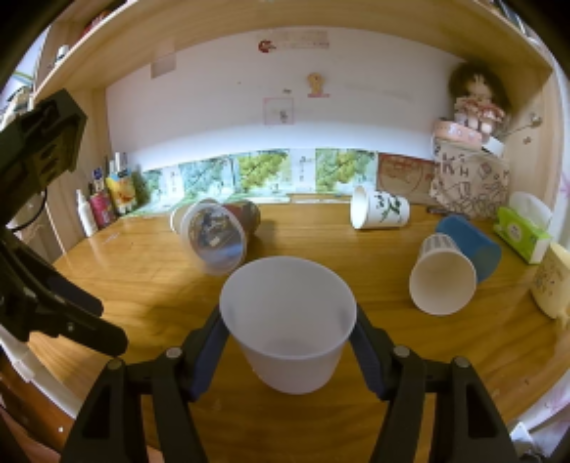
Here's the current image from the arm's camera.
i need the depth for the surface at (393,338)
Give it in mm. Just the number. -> 173
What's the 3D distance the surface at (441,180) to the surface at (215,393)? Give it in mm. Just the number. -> 576
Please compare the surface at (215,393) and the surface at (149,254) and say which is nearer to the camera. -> surface at (215,393)
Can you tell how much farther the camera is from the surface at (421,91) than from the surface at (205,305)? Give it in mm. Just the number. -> 137
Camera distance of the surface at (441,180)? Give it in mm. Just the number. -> 414
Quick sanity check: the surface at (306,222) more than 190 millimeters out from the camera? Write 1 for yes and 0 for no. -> 1
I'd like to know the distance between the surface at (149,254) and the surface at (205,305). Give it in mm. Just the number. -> 178
